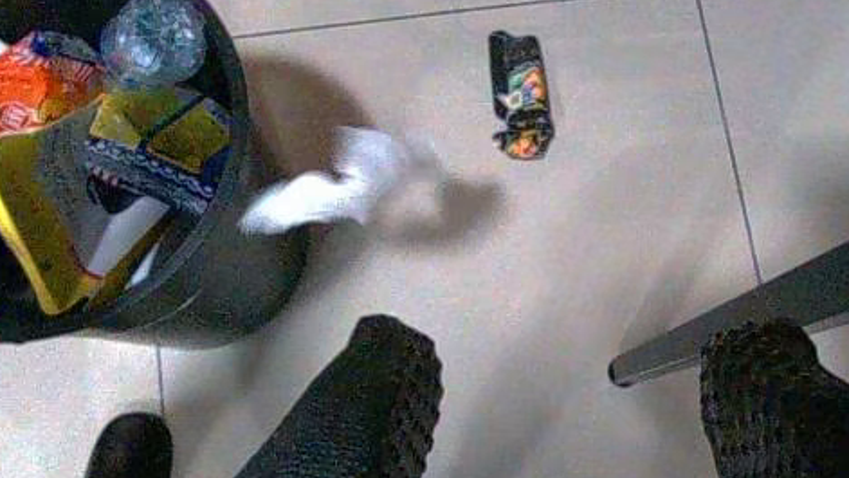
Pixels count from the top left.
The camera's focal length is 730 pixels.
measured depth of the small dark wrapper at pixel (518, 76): 67.3 cm
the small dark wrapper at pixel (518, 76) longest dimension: 11.9 cm
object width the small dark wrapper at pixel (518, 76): 5.1 cm
